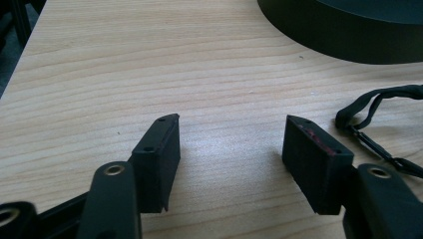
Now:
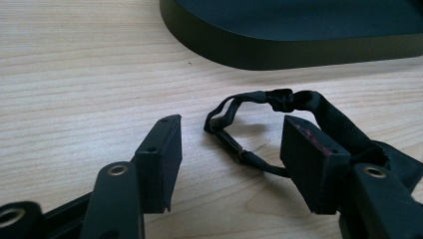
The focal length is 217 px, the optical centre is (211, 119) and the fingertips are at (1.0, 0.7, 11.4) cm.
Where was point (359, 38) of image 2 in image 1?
out of view
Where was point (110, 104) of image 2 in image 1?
[225, 99]
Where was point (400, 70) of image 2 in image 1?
out of view
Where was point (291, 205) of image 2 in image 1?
out of view
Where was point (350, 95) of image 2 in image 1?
out of view
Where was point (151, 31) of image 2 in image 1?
[253, 24]
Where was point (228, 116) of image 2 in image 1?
[369, 114]
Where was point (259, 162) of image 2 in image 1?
[422, 172]
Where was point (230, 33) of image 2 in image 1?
[356, 16]
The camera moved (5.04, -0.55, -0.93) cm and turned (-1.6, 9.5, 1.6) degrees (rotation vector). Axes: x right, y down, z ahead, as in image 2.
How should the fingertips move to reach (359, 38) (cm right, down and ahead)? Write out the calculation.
Match in image 1: out of view, so can't triangulate
Depth ≈ 15.5 cm
Right of the camera ≈ 10.7 cm
Down from the camera ≈ -5.9 cm
From the fingertips = (right, down, depth) - fingertips = (10.7, -5.9, 15.5) - (1.0, 0.7, 11.4) = (9.7, -6.6, 4.1) cm
Between the fingers? no
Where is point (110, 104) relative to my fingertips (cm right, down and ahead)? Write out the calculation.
Match in image 1: (225, 99)
Lens distortion: small
Corrected for the turn = (225, 99) rotated by (1.6, -9.5, -1.6) degrees = (188, 93)
Shift in x = 188 - 110 = 78 px
Pixels from centre = 188 - 211 = -23 px
Depth = (focal length · move right - pixels from centre · move ahead) / shift = (217 · 5.04 - (-23) · (-0.93)) / 78 = (1093.68 - 21.39) / 78 = 1072.29 / 78 = 13.7 cm
Right of the camera = (x - centre x) · depth / focal length = (110 - 211) · 13.7 / 217 = -6.4 cm
Down from the camera = (y - centre y) · depth / focal length = (104 - 119) · 13.7 / 217 = -0.9 cm
From the fingertips = (right, down, depth) - fingertips = (-6.4, -0.9, 13.7) - (1.0, 0.7, 11.4) = (-7.4, -1.6, 2.3) cm
Between the fingers? no
